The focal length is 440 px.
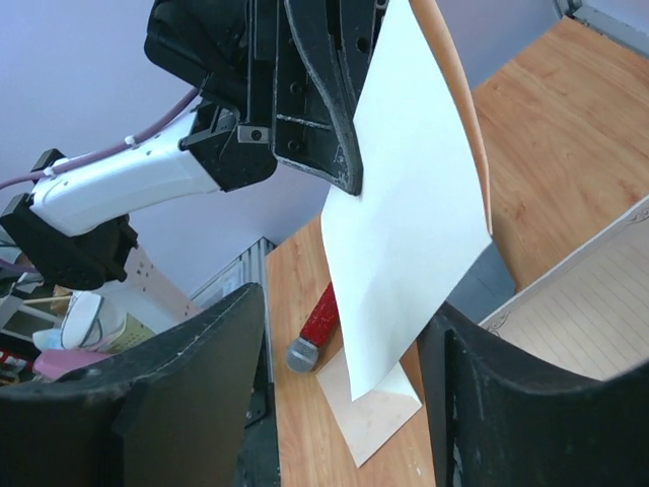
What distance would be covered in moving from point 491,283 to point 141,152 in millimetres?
414

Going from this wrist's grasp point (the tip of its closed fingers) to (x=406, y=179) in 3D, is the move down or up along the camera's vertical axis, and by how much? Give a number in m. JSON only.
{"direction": "up", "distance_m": 0.038}

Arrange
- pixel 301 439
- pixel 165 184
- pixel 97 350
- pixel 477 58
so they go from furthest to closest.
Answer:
pixel 97 350 > pixel 477 58 > pixel 301 439 > pixel 165 184

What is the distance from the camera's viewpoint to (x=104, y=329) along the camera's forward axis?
988 millimetres

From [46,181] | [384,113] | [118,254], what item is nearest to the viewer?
[384,113]

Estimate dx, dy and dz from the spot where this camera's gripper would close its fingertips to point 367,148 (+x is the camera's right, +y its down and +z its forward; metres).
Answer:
(0.013, -0.055, 0.024)

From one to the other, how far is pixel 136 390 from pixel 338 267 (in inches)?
5.85

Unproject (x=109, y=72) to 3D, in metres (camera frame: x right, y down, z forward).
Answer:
(-0.340, -0.271, 0.710)

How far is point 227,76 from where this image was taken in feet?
1.016

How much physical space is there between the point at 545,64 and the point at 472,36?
141mm

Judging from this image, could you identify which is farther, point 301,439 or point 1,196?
point 1,196

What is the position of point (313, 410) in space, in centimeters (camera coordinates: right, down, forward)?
(-1.4, 24.0, 63.0)

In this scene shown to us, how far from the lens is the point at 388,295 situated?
0.500 feet

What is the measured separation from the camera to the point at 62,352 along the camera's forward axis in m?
0.955

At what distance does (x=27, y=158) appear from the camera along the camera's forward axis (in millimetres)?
784

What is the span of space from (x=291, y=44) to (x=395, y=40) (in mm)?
103

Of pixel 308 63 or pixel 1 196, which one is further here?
pixel 1 196

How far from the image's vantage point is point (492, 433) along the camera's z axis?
60mm

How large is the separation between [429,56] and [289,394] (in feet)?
2.097

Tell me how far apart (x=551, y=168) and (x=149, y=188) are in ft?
1.588

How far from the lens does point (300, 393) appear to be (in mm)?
666

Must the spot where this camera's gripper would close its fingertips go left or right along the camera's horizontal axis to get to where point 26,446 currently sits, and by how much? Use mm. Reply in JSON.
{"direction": "left", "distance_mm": 37}

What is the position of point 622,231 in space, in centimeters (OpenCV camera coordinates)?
(32.6, -1.3, 45.0)

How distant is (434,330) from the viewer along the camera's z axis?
0.104 metres

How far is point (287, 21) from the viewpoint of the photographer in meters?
0.221

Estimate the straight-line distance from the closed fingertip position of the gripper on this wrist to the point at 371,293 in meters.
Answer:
0.024
